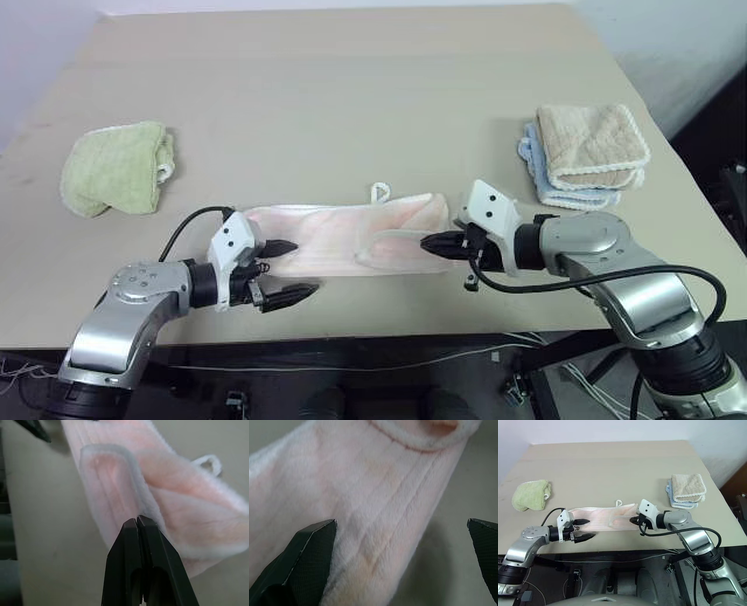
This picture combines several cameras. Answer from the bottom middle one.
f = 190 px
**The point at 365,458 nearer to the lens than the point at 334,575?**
no

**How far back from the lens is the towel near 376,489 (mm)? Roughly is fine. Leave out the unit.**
116

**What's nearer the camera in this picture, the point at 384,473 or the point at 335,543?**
point at 335,543

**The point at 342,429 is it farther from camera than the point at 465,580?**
yes

